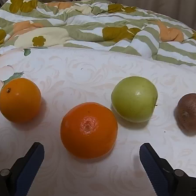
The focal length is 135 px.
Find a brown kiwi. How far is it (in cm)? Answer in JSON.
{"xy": [193, 113], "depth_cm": 13.2}
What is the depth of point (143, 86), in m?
0.133
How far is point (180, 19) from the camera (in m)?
0.900
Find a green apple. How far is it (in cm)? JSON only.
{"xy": [134, 99], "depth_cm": 13.2}
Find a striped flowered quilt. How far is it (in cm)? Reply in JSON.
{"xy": [69, 25], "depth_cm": 66.6}
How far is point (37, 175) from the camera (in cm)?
13.3
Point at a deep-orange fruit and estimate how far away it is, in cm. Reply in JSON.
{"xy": [88, 130], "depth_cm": 11.6}
